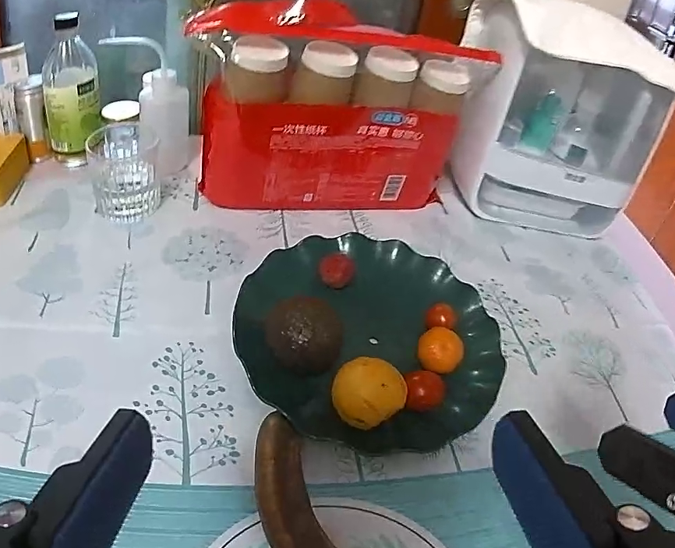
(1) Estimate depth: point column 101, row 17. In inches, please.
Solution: 21.0 in
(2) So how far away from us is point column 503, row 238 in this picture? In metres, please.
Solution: 0.594 m
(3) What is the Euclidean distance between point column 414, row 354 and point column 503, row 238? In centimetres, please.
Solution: 25.6 cm
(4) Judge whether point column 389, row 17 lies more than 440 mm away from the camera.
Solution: yes
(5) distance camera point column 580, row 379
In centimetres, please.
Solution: 44.2 cm
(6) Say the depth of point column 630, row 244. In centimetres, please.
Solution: 66.6 cm
